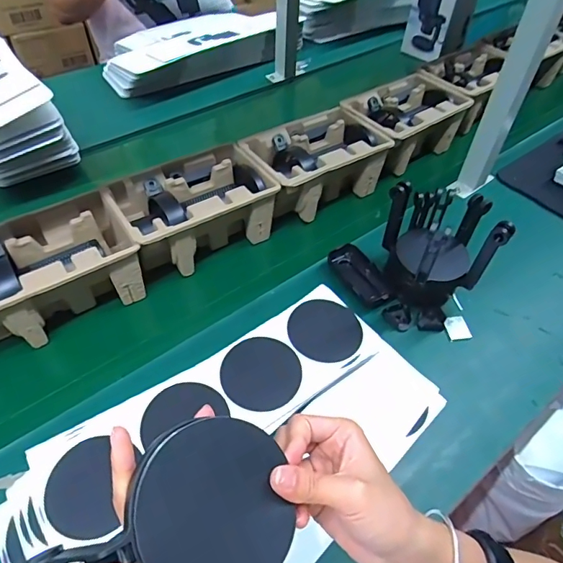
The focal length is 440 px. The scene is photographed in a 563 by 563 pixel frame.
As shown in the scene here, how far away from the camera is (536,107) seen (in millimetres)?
1116

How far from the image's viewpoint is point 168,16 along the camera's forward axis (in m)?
1.281

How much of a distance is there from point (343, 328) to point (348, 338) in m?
0.014

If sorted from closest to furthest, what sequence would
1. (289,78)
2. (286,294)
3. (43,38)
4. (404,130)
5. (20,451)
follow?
(20,451) < (286,294) < (404,130) < (289,78) < (43,38)

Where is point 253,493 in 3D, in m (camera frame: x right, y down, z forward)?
(-0.017, 0.128, 0.265)

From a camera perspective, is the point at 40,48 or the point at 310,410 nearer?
the point at 310,410

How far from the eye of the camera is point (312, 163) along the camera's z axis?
0.701m

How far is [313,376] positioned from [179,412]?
159 millimetres

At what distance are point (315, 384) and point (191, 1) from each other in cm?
120.1

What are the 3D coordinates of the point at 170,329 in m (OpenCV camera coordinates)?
(-0.173, 0.074, 0.680)

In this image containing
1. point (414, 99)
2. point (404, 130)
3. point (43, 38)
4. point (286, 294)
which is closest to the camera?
point (286, 294)

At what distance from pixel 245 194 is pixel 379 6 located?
39.45 inches

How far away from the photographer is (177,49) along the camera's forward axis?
1009 millimetres

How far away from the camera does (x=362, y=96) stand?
83.6 centimetres

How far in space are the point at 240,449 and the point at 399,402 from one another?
1.042ft

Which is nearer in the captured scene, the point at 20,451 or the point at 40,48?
the point at 20,451

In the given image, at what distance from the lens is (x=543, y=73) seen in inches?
43.35

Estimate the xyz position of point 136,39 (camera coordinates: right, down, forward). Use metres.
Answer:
(-0.358, -0.596, 1.081)

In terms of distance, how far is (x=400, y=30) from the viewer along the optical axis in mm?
1241

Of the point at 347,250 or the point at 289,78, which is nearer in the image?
the point at 347,250

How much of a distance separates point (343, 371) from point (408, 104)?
603 millimetres

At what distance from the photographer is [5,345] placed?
584mm

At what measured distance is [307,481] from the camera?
0.890 ft
